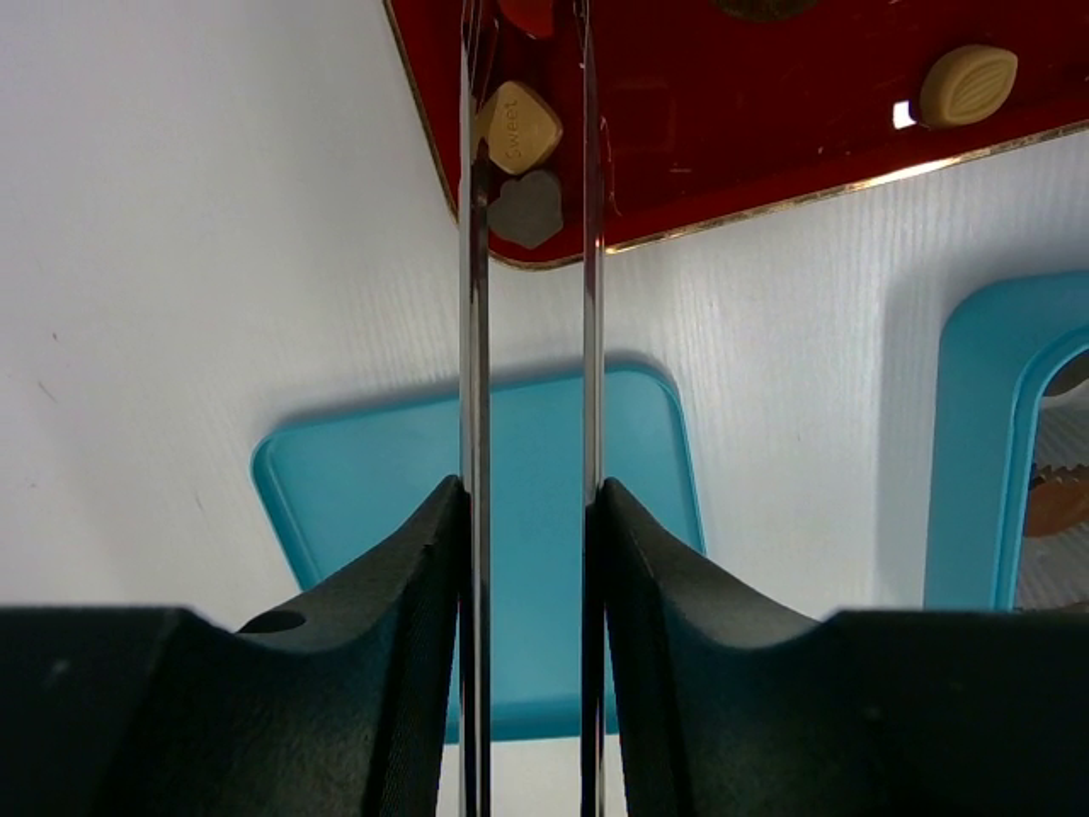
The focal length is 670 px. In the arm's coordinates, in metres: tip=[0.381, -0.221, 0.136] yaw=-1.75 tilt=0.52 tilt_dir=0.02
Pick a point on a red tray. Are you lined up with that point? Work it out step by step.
Red tray: at (735, 118)
Going straight down, the gripper lands at: (569, 348)
Gap right in the image ~ 0.054 m
Gap up in the image ~ 0.082 m
Image right, in the arm's axes = (cos(yaw), sin(yaw)) = (cos(-1.75), sin(-1.75)) = (-0.178, -0.984)
Image up, in the arm's axes = (-sin(yaw), cos(yaw)) = (0.984, -0.178)
Move = gap right * image right + gap up * image up = 0.054 * (-0.178, -0.984) + 0.082 * (0.984, -0.178) = (0.071, -0.068) m
Goal = tip + move = (0.381, -0.221) + (0.071, -0.068) = (0.452, -0.289) m
Length of the move = sqrt(0.071**2 + (-0.068)**2) = 0.098 m
Lined up (within 0.02 m)? 0.098 >= 0.02, so no
